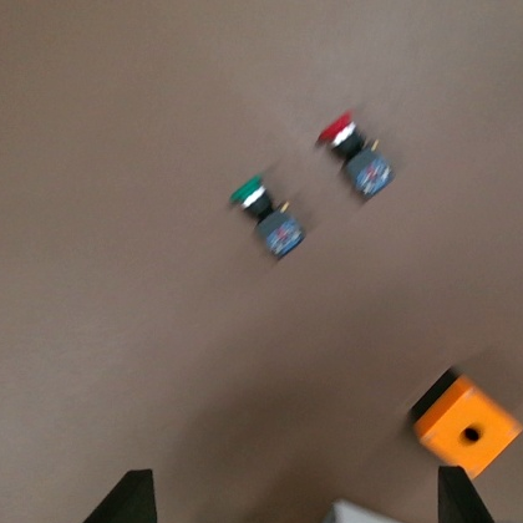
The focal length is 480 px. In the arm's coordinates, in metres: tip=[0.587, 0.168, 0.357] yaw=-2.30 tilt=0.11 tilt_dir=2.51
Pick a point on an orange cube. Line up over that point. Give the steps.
Orange cube: pixel (460, 424)
Where the gripper would land: (311, 280)
Gap right in the picture: about 0.150 m
Gap up in the picture: about -0.141 m
Picture right, in the arm's axes = (cos(yaw), sin(yaw)) = (cos(-2.30), sin(-2.30)) = (-0.666, -0.746)
Picture up, in the arm's axes = (-sin(yaw), cos(yaw)) = (0.746, -0.666)
Move = gap right * picture right + gap up * picture up = 0.150 * (-0.666, -0.746) + (-0.141) * (0.746, -0.666) = (-0.205, -0.018) m
New position = tip + move = (0.587, 0.168) + (-0.205, -0.018) = (0.382, 0.150) m
Length of the move = sqrt((-0.205)^2 + (-0.018)^2) = 0.206 m
Lined up already (within 0.02 m)? 0.206 >= 0.02, so no
